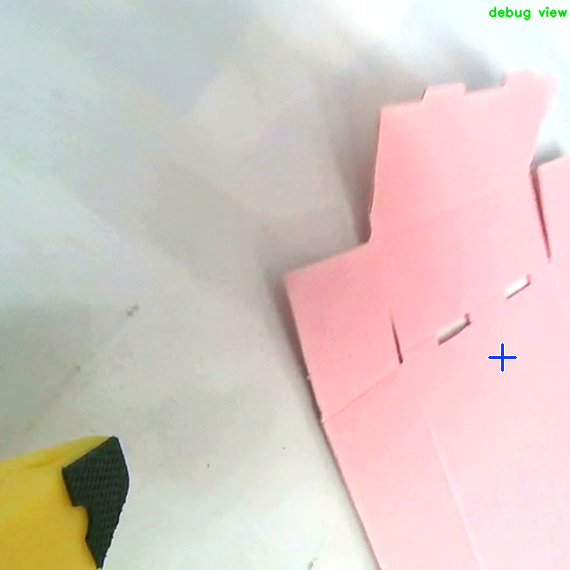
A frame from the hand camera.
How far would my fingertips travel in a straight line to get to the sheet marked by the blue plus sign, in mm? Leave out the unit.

116

